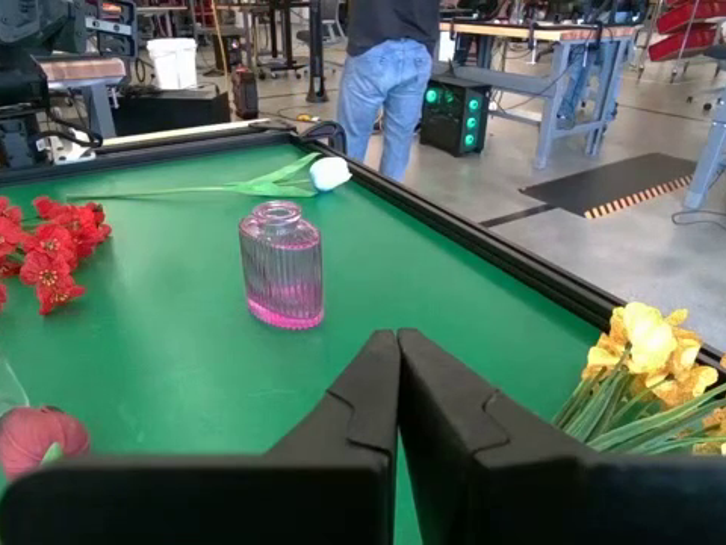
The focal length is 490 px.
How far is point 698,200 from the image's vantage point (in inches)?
111.26

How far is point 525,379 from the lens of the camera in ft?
1.05

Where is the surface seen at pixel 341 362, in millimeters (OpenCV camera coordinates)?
(-15, 60, 326)

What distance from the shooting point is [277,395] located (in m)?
0.30

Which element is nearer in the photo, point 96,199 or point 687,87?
point 96,199

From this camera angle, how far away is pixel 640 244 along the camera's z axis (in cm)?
245.3

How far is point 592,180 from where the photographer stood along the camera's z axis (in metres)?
3.19

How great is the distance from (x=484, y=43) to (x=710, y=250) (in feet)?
6.76

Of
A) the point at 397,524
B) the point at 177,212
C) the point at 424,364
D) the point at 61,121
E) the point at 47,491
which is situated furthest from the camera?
the point at 61,121

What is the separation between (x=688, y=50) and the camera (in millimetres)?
3699

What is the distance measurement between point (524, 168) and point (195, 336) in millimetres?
3320

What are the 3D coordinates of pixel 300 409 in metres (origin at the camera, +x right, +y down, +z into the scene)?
(-0.038, 0.081, 0.288)

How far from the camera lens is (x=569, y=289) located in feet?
1.30

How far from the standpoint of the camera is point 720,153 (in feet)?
8.66

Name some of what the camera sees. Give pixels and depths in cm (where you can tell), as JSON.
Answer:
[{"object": "pink ribbed vase", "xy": [280, 268], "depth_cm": 33.8}, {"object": "loose dark-red bud", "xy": [34, 439]}]

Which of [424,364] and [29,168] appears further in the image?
[29,168]

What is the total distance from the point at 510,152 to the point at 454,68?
0.74m

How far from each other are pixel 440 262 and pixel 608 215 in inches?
104.28
